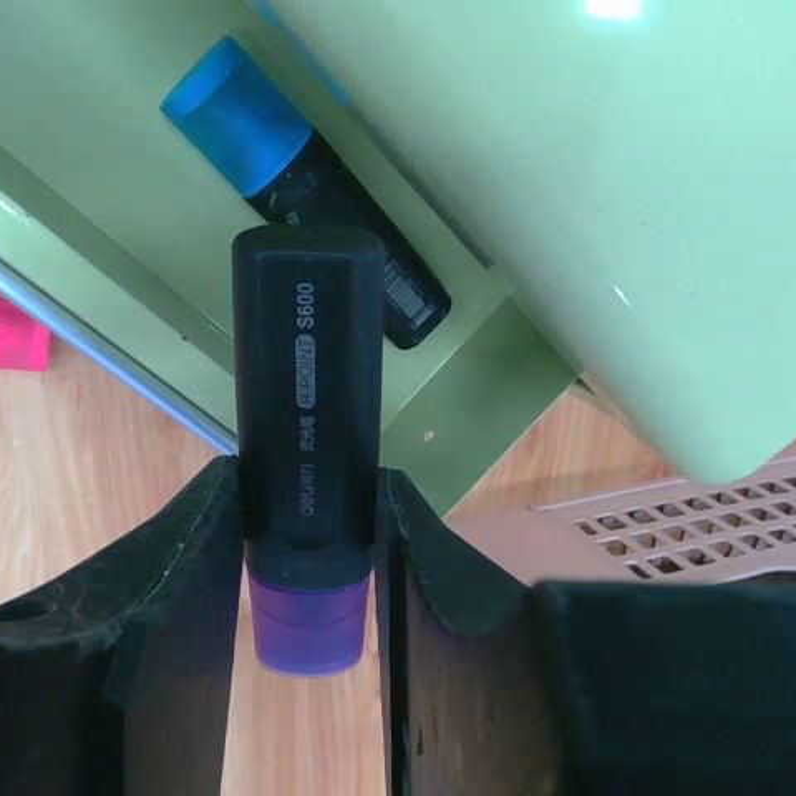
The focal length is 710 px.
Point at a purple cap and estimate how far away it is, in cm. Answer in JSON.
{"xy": [307, 622], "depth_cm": 14.3}
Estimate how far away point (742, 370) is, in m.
0.158
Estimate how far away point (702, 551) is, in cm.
36.9
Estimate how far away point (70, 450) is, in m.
0.300
